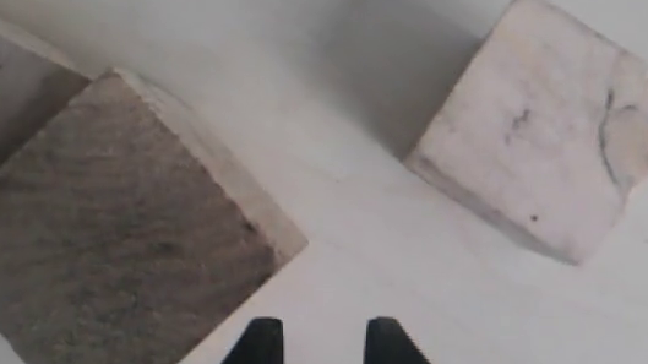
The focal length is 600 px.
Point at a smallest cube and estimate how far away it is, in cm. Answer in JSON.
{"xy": [549, 121], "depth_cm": 11.3}
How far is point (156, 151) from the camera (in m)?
0.10
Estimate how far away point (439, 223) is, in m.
0.15
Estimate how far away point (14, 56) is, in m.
0.11
